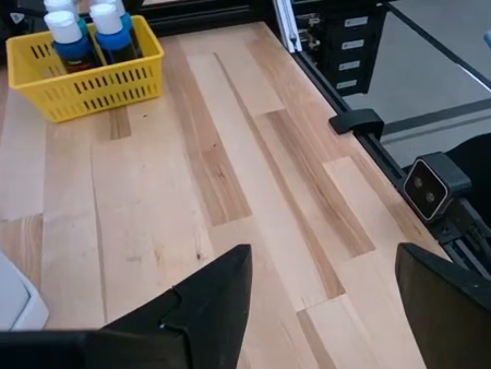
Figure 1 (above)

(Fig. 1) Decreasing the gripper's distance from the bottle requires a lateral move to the left.
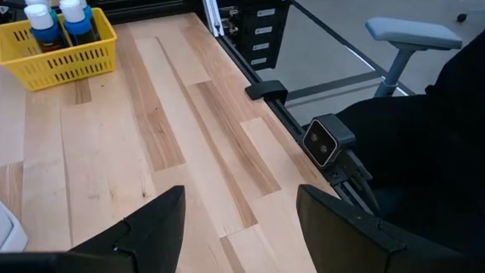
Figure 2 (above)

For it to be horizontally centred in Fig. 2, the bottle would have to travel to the right.
